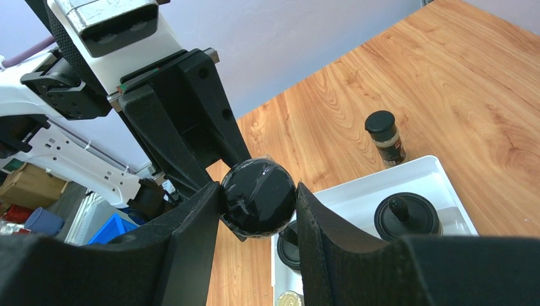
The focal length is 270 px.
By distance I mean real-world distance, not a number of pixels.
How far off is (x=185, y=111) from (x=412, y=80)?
0.49 m

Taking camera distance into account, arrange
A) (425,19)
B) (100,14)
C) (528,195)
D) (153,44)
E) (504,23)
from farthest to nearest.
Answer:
1. (425,19)
2. (504,23)
3. (528,195)
4. (153,44)
5. (100,14)

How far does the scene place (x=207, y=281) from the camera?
11.9cm

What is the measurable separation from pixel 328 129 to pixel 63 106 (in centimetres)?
45.1

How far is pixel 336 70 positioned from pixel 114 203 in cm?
57.8

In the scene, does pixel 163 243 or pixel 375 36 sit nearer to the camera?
pixel 163 243

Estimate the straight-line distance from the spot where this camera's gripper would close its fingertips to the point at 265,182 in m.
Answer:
0.008

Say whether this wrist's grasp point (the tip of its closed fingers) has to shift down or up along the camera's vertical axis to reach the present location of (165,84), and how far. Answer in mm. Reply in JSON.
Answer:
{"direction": "up", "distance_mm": 63}

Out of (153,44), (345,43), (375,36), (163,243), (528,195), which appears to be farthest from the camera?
(345,43)

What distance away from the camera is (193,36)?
0.67 m

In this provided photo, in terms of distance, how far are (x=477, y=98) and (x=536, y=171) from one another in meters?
0.15

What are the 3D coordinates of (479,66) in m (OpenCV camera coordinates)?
(0.367, -0.146, 0.468)

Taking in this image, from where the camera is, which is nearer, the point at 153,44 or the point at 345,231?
the point at 345,231

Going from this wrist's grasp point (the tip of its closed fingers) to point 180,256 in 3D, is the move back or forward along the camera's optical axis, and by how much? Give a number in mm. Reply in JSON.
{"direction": "back", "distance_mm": 65}

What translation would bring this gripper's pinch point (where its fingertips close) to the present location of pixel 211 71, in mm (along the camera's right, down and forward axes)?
(-31, -73, 33)

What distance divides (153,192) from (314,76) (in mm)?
480

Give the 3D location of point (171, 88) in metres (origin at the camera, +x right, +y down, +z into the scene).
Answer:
(-0.065, -0.042, 0.184)

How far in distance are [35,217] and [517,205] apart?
12.438 ft

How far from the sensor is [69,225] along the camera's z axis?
288.4cm

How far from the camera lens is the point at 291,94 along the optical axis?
0.72 meters

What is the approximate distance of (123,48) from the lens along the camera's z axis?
165 mm

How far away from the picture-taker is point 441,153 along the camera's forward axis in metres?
0.42

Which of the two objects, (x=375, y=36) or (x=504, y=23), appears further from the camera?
(x=375, y=36)

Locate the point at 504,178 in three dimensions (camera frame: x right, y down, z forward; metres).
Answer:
(0.310, 0.036, 0.354)

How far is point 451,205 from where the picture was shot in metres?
0.37

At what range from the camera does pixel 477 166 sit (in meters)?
0.38

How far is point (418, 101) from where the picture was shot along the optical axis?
49.5 cm
